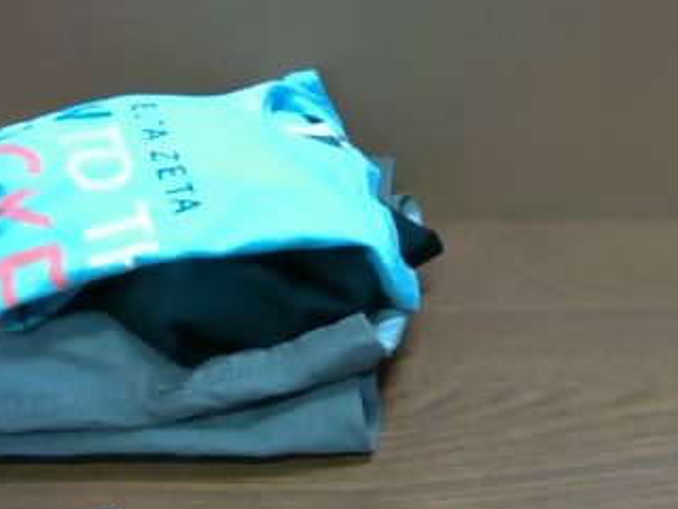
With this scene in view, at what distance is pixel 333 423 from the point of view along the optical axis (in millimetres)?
341

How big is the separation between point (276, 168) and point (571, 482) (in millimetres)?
234

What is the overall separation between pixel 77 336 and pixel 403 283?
6.64 inches

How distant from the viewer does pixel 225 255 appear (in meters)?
0.362

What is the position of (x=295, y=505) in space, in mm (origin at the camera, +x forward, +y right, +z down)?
(326, -20, 119)

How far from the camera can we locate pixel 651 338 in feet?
1.344

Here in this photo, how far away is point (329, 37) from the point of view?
561 millimetres

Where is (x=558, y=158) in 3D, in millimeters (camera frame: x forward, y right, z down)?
(570, 186, -83)

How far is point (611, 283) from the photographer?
0.480 metres

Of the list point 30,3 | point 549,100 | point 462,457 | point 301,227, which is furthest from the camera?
point 30,3

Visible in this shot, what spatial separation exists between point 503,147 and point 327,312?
10.99 inches

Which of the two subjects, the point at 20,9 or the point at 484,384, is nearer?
the point at 484,384

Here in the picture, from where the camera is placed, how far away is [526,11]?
52.3 cm

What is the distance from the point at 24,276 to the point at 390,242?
0.180m

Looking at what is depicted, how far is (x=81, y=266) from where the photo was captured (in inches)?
13.99

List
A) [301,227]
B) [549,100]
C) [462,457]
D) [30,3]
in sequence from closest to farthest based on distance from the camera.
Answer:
1. [462,457]
2. [301,227]
3. [549,100]
4. [30,3]

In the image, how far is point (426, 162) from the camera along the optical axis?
59.3 centimetres

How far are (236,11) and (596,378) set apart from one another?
0.388 m

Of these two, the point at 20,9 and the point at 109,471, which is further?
the point at 20,9

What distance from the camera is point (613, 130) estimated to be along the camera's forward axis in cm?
54.9

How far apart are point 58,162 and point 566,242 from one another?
0.364 m

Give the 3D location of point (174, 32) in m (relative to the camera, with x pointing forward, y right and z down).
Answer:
(0.584, -0.123, -0.171)

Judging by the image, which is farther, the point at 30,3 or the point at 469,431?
the point at 30,3
